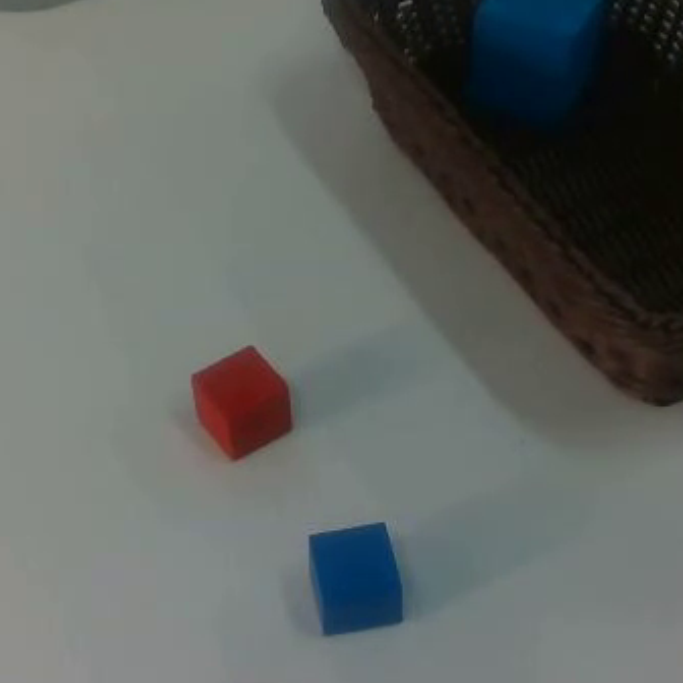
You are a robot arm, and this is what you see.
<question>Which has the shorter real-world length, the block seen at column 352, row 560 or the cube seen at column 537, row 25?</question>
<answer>the block</answer>
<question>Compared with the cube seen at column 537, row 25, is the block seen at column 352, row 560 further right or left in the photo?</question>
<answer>left</answer>
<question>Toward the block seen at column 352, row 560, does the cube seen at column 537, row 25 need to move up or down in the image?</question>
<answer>down</answer>
